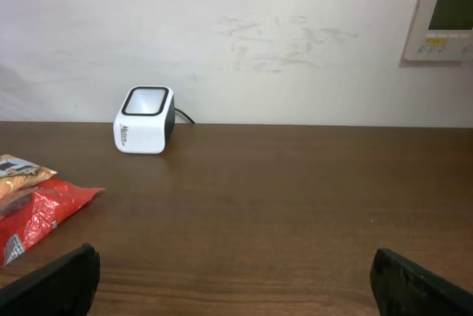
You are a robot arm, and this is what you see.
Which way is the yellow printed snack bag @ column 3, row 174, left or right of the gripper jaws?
Pretty sure it's left.

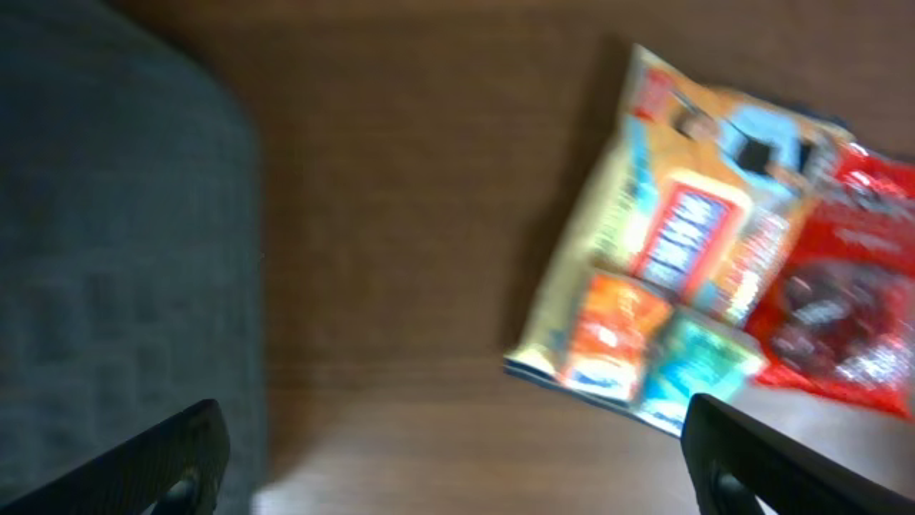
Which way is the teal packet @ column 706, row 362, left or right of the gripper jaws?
Pretty sure it's right.

